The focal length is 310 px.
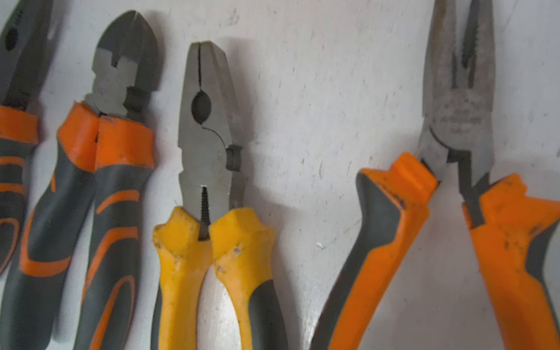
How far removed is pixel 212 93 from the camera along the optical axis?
0.121 meters

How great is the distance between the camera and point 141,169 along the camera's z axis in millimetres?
136

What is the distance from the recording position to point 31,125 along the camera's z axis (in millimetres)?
162

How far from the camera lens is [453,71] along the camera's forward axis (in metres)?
0.101

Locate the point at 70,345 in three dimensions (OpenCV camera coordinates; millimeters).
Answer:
(-109, 83, 154)

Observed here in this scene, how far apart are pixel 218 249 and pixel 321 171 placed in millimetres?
48

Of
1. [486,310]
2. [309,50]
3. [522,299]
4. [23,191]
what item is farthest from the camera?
[23,191]

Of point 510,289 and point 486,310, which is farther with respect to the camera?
point 486,310

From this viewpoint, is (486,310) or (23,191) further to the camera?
(23,191)

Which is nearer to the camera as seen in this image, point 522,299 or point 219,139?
point 522,299

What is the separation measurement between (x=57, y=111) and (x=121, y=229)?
0.074m

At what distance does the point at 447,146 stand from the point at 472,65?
2.7 centimetres

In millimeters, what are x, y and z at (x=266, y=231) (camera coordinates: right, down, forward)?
(-5, 20, 114)

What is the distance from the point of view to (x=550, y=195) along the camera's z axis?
0.099 m

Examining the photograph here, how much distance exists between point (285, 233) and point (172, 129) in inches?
2.69

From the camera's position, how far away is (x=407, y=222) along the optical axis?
0.249 ft

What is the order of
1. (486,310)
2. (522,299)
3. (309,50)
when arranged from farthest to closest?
(309,50) > (486,310) > (522,299)

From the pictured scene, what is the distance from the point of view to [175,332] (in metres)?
0.118

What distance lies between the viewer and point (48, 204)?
0.140 m

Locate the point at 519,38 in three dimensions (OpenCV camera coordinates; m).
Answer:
(0.081, -0.042, 0.107)

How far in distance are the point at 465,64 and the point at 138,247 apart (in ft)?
0.486

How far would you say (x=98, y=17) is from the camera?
0.529ft

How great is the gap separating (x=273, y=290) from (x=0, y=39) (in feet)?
0.559
